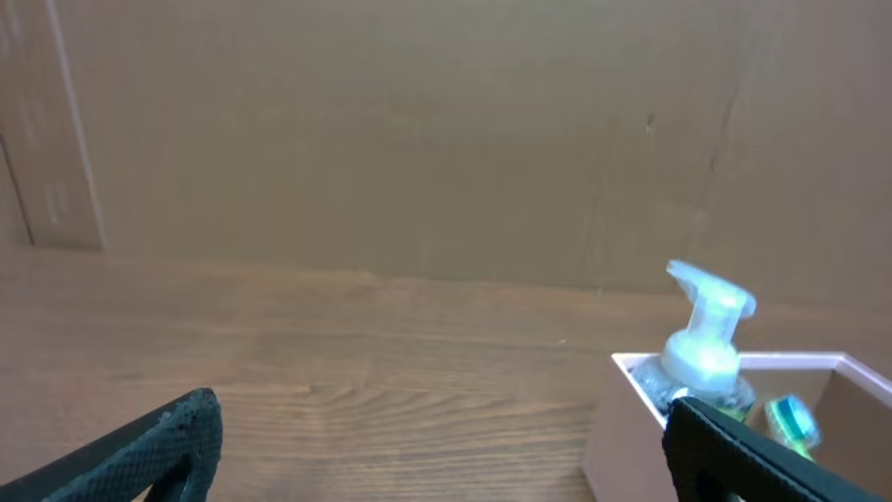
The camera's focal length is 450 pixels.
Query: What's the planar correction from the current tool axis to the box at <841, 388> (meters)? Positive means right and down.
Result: 0.288, 0.161
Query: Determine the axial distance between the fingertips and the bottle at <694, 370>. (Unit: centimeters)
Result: 14.2
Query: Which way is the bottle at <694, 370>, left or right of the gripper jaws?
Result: right
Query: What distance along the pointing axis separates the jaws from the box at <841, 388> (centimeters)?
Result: 18.1
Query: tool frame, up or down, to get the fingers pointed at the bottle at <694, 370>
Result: down
